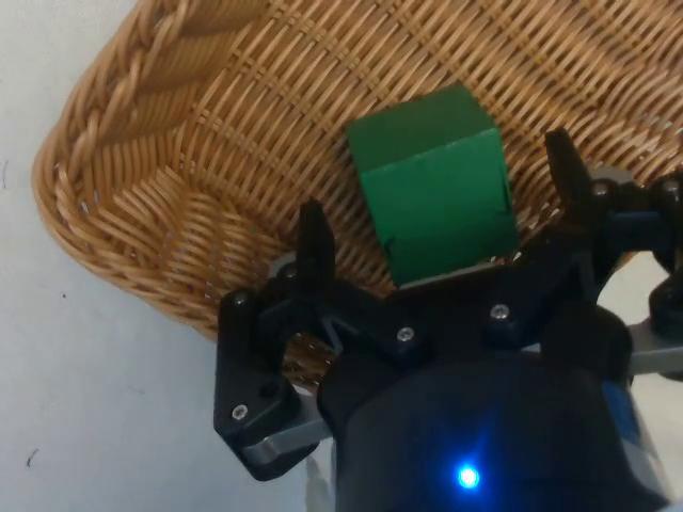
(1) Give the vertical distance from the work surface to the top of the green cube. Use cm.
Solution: 6.8 cm
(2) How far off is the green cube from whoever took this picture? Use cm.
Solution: 21.8 cm
